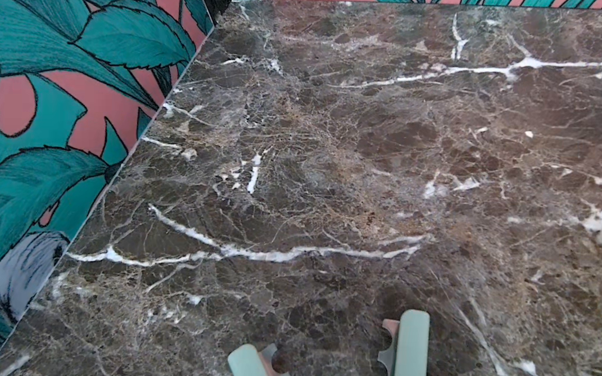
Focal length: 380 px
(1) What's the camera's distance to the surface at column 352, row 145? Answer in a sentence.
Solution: Seen from the camera, the surface at column 352, row 145 lies at a depth of 32.9 centimeters.
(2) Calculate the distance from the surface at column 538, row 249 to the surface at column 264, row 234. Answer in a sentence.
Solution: Measured point to point, the surface at column 538, row 249 and the surface at column 264, row 234 are 19.8 centimeters apart.
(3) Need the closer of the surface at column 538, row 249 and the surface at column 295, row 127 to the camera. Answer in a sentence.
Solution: Of the surface at column 538, row 249 and the surface at column 295, row 127, nearest the camera position is the surface at column 538, row 249.
